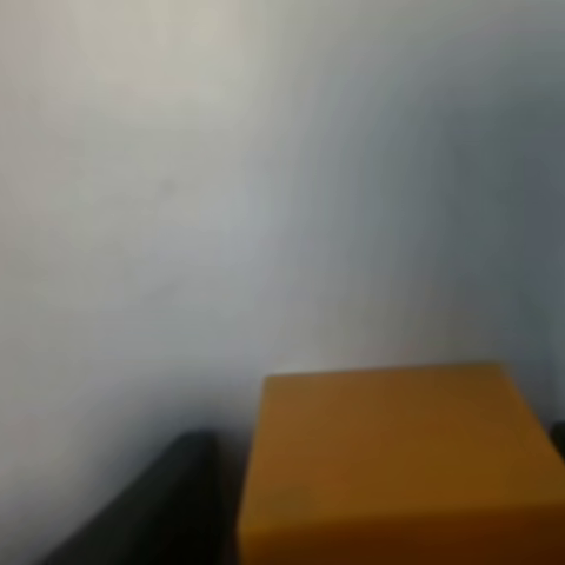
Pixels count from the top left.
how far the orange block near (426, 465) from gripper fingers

3.0 centimeters.

